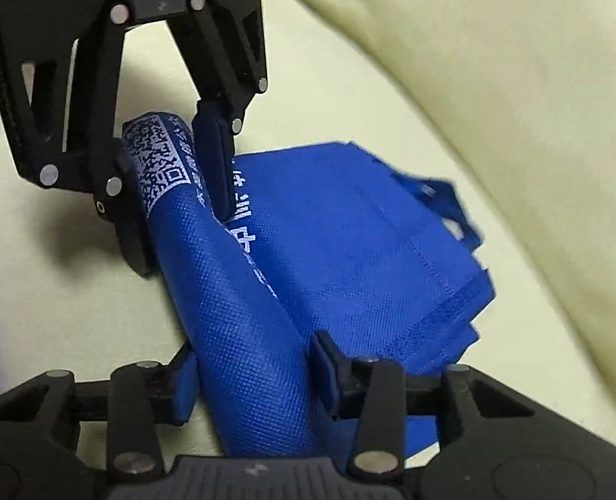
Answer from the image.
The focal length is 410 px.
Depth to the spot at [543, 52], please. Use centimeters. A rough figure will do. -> ~43 centimeters
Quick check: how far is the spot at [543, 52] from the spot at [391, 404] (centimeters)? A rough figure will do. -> ~54 centimeters
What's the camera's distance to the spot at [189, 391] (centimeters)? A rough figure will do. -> ~10 centimeters
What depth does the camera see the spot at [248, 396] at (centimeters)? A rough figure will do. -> ~11 centimeters
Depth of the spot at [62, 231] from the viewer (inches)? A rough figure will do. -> ~6 inches
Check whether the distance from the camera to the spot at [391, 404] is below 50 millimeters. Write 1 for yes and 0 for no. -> 0
